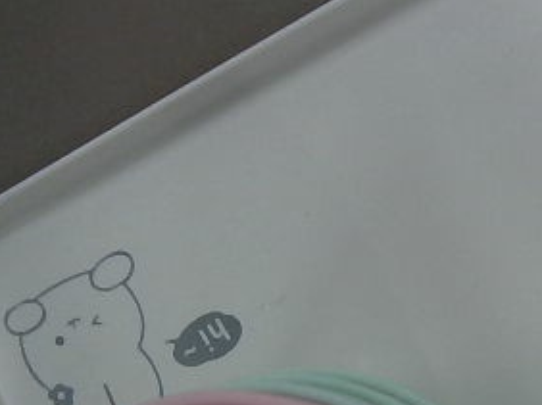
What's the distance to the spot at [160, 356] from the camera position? 12.6 in
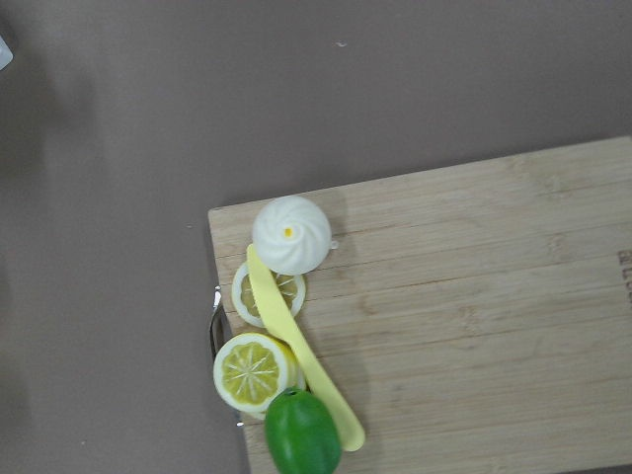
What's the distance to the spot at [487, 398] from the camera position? 13.6 in
